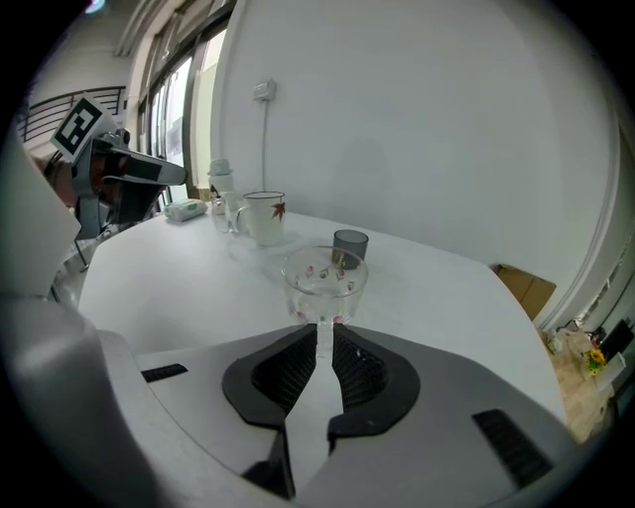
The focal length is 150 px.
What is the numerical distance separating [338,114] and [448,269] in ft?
1.853

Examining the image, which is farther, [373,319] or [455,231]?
[455,231]

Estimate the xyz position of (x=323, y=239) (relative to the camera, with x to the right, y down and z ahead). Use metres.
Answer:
(0.005, -0.028, 0.333)

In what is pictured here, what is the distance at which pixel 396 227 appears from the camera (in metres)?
0.505

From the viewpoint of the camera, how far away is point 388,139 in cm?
39.0

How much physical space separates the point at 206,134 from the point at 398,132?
1564mm

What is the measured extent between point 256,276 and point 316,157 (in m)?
0.484

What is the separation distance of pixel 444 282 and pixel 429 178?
0.366 meters

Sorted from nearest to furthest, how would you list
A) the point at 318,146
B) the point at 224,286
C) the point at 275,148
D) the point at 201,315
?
the point at 201,315
the point at 224,286
the point at 318,146
the point at 275,148

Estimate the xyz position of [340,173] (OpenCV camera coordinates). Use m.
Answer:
(0.068, -0.281, 0.493)

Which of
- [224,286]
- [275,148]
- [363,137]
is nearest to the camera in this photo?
[224,286]

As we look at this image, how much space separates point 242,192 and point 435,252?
0.829 metres

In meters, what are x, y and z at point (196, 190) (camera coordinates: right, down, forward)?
(-1.363, -0.670, 1.291)

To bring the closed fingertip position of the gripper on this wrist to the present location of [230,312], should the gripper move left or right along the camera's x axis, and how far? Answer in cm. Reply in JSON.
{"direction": "left", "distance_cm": 10.1}

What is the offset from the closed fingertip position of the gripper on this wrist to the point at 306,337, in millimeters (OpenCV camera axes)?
(-3, 2, -17)

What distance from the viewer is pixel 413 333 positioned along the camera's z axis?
144 mm

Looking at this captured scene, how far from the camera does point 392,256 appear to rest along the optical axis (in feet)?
0.947

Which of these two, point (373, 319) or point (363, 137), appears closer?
point (373, 319)

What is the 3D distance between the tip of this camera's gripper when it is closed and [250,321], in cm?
8.6

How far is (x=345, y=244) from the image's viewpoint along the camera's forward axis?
0.210m

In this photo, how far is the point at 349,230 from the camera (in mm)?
245

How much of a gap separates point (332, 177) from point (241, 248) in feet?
1.330

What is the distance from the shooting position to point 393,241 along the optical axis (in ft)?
1.163

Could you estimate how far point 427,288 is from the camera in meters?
0.210

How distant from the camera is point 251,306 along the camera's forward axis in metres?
0.166

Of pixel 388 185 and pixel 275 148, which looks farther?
pixel 275 148

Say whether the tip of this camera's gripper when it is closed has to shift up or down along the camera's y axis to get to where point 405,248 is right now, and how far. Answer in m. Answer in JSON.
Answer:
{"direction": "up", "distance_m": 0.062}
